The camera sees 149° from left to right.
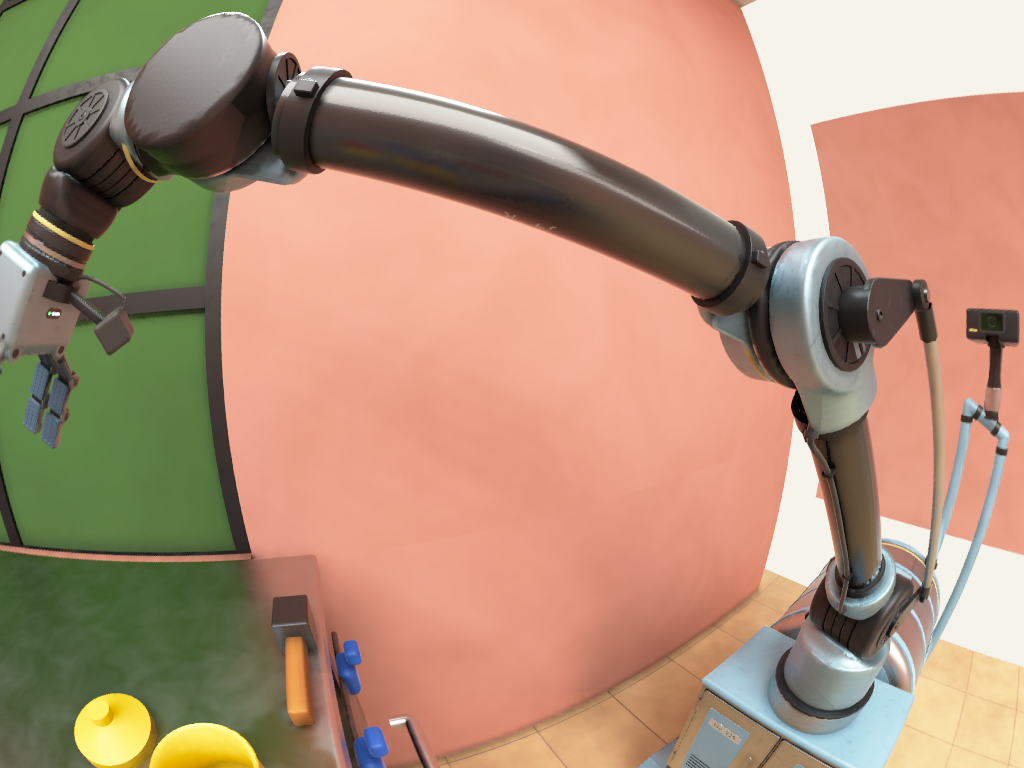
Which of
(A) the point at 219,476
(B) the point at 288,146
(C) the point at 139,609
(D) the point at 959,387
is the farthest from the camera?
(D) the point at 959,387

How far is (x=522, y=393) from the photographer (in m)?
0.775

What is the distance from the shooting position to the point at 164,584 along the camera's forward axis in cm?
36.8

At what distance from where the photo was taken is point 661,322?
3.075 ft

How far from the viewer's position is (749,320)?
0.248m

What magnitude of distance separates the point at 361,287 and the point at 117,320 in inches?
18.16

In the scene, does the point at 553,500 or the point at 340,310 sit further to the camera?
the point at 553,500

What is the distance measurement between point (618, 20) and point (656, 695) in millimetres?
2187

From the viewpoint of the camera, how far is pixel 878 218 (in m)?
1.785

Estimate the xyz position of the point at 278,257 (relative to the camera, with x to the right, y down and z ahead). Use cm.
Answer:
(-38.0, -20.6, 54.3)

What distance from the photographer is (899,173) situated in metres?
1.529

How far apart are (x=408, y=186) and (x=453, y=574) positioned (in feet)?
2.462

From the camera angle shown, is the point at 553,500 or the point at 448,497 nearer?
the point at 448,497

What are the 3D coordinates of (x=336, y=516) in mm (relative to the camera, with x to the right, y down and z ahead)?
(-313, 236, 629)

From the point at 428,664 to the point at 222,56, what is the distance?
1031 mm

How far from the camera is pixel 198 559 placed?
496 mm

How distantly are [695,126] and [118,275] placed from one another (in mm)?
1498

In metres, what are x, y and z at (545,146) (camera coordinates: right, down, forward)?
(0.017, -0.120, 0.175)

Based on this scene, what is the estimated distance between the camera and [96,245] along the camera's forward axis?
37.9 centimetres

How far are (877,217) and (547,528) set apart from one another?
312.3cm

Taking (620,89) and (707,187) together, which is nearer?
(620,89)

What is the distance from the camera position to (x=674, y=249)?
0.657ft

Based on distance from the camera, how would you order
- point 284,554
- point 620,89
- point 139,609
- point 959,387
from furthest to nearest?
point 959,387
point 620,89
point 284,554
point 139,609
